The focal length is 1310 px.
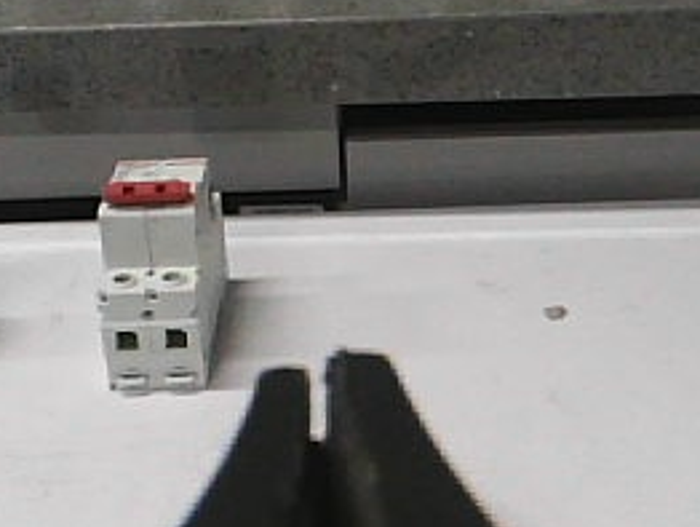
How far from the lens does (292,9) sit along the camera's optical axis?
550 millimetres

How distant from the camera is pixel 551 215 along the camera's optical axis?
1.898 ft

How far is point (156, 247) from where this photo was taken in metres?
0.466

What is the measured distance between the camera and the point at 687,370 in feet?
1.556

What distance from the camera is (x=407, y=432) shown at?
101 millimetres

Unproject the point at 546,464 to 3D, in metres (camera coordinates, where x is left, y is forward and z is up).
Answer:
(-0.062, 0.433, -0.063)

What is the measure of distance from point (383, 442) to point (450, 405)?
368 mm

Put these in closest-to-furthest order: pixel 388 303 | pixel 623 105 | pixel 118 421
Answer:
pixel 118 421
pixel 388 303
pixel 623 105

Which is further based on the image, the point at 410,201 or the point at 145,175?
the point at 410,201

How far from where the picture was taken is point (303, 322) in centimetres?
51.3

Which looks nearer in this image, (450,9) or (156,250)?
(156,250)

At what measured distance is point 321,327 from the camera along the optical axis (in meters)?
0.510

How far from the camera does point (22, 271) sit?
0.559 metres

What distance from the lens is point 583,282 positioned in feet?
1.740

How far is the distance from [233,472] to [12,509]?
0.352 metres

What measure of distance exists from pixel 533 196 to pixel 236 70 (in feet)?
0.476

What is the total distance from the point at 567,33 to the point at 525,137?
0.186 feet

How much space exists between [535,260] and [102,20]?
0.207 meters

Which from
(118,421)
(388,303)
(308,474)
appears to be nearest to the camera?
(308,474)

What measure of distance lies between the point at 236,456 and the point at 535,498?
334 mm

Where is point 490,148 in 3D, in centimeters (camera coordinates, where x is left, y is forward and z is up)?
(-6.2, 57.7, 5.0)

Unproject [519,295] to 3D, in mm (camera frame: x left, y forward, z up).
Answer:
(-66, 523, -12)
